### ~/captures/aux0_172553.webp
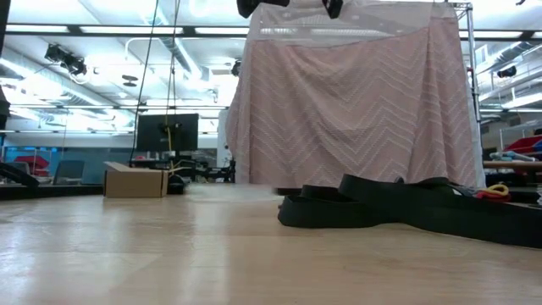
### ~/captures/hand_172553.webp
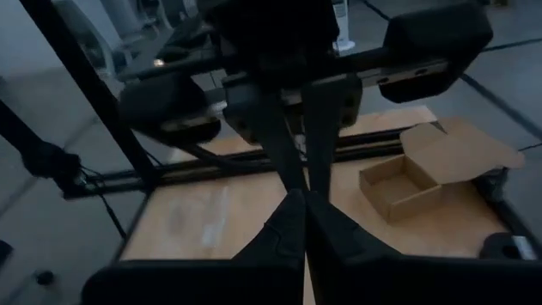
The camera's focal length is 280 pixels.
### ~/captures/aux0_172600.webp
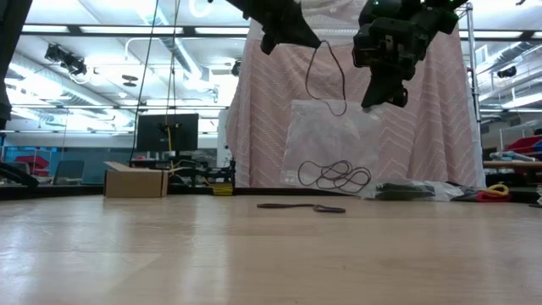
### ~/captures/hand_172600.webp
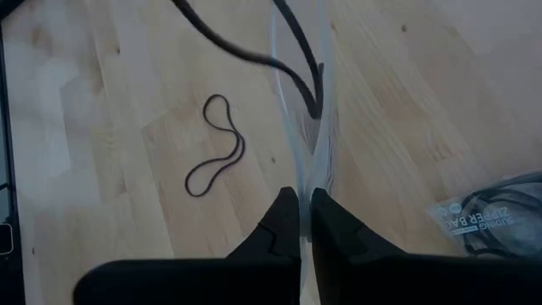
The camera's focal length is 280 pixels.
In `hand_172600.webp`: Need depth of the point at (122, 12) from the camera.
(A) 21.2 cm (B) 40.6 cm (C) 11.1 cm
B
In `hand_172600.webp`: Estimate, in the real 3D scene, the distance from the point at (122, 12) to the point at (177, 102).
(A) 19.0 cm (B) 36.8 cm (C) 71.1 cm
A
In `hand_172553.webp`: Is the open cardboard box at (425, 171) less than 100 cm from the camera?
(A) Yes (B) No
A
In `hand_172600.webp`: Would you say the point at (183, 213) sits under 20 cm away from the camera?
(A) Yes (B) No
B
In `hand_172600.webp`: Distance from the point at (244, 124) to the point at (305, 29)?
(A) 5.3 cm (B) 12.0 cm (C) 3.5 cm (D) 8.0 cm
B
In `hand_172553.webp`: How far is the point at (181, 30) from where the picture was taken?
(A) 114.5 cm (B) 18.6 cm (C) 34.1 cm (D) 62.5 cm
A
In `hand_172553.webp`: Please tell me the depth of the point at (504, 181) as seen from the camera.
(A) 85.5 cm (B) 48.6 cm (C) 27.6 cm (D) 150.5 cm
B
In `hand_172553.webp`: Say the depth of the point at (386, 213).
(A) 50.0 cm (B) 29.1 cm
A
